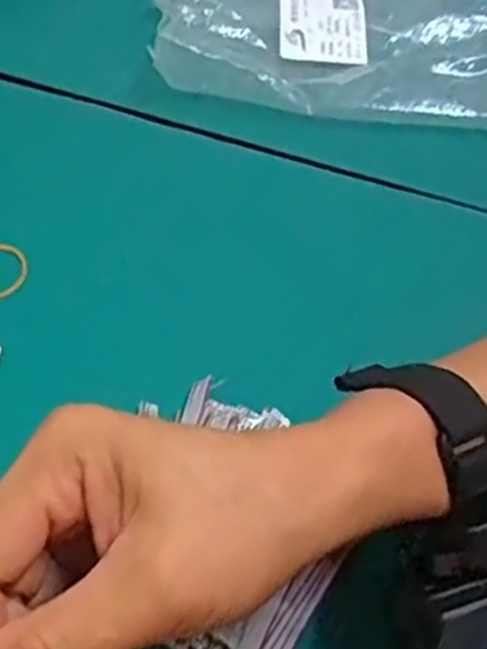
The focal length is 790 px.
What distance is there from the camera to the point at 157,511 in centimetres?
21.3

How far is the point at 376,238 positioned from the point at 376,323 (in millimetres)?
71

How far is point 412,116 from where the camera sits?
0.490 meters

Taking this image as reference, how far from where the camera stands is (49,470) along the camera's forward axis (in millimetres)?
213

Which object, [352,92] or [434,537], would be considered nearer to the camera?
[434,537]

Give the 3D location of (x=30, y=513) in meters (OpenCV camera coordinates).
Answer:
(-0.055, 0.049, 0.209)

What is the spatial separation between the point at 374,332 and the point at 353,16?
8.80 inches

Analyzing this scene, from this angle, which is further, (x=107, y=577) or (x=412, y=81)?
(x=412, y=81)

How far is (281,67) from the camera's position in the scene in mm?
511

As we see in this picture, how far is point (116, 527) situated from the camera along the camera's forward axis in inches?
8.43

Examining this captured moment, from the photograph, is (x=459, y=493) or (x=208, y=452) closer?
(x=208, y=452)

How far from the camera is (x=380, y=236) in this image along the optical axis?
1.601ft

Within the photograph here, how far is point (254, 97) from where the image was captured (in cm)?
49.1

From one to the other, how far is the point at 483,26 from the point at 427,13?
1.68 inches

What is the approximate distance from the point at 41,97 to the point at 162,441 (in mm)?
344

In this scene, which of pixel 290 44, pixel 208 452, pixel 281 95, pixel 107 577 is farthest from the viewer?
pixel 290 44

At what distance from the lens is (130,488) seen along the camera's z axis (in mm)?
215

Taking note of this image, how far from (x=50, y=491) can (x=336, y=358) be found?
368mm

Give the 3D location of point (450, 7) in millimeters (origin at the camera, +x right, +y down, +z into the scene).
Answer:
(152, -232, 563)

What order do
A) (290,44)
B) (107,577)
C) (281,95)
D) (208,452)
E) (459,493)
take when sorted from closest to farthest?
(107,577), (208,452), (459,493), (281,95), (290,44)

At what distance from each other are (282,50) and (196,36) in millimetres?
64

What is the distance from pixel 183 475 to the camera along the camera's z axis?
218mm

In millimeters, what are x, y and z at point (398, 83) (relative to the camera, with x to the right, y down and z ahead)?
(101, -157, 503)
